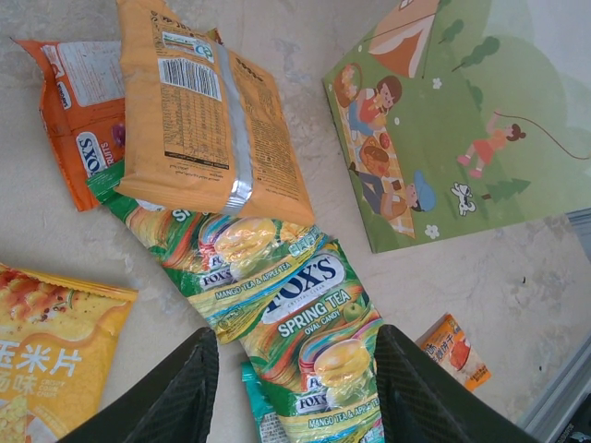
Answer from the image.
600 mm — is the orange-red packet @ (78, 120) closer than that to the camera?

yes

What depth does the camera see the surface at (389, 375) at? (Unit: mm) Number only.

84

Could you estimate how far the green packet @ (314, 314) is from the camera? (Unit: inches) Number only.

12

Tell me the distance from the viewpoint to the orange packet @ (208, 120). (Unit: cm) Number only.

24

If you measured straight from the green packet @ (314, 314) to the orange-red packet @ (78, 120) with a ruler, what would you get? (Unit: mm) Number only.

241

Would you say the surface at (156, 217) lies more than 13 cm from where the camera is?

yes

